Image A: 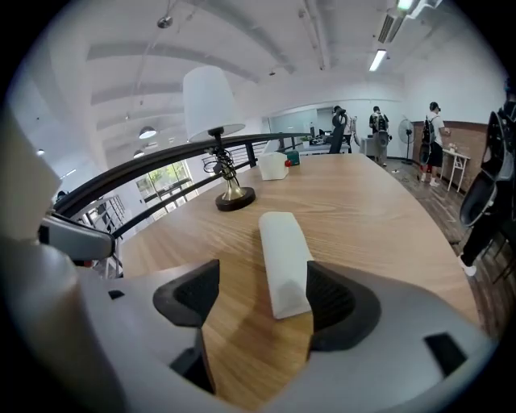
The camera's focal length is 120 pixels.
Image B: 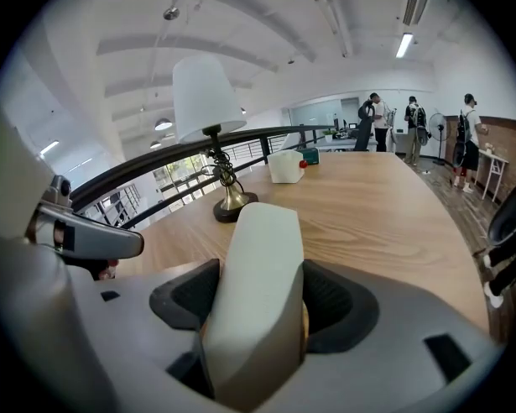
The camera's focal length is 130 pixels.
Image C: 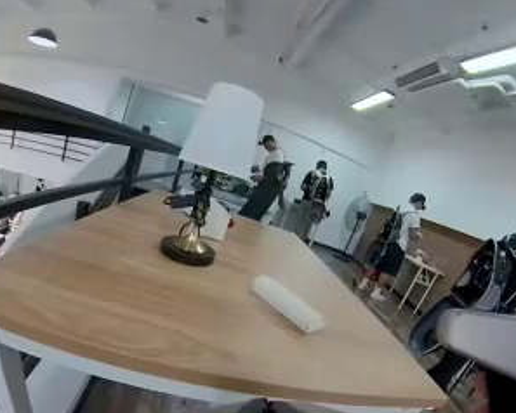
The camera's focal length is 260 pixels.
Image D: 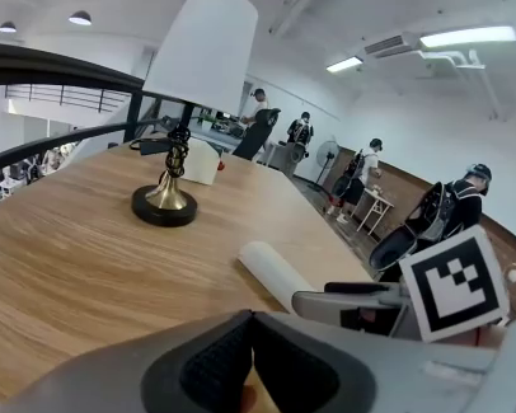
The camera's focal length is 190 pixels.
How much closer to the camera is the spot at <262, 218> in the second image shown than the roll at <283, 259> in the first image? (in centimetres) 3.4 cm
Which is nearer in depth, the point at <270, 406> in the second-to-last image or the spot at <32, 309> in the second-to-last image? the point at <270, 406> in the second-to-last image
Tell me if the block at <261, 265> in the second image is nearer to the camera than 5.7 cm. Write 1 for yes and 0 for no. 0
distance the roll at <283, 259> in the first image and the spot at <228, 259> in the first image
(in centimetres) roughly 9.9 cm
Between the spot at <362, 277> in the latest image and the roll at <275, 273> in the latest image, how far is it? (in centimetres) roughly 27.9 cm
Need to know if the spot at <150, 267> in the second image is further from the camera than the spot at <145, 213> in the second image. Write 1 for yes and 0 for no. 0
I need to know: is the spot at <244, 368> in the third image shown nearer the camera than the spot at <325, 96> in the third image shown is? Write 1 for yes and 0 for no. 1
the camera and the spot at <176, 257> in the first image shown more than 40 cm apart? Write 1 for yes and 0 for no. 0
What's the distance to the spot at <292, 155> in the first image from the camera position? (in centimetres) roughly 64.9 cm
